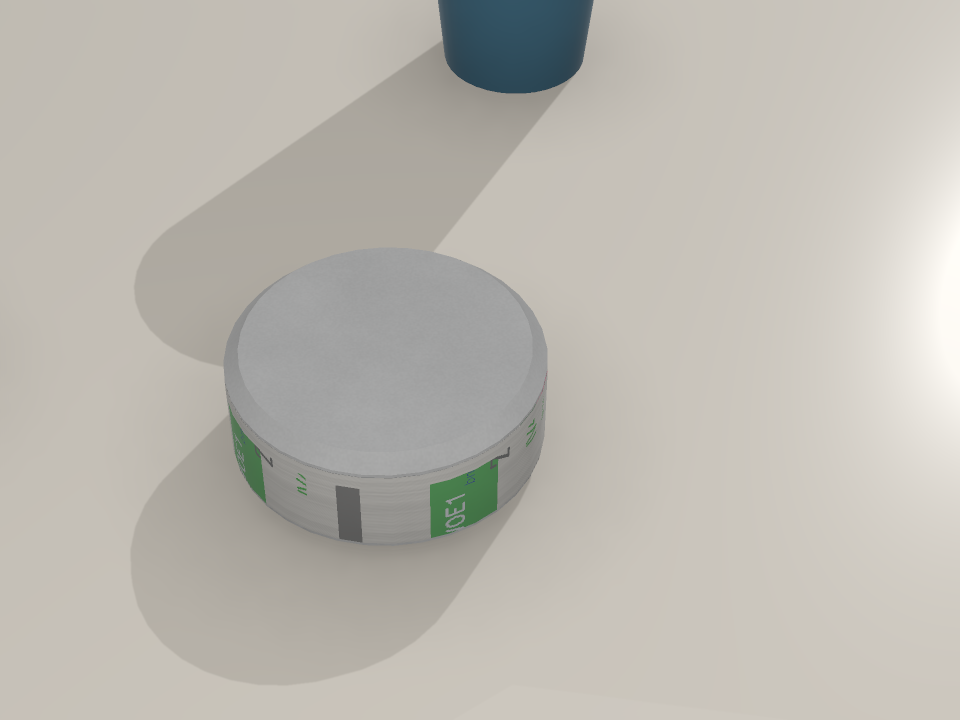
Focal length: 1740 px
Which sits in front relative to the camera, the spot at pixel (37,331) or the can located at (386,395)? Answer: The can located at (386,395)
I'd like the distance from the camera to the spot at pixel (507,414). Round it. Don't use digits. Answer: Forty-four centimetres
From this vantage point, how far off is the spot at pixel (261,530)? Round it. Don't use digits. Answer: Forty-six centimetres
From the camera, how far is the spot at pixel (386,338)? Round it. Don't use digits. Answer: Forty-six centimetres
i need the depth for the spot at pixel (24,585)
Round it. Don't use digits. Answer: Forty-four centimetres
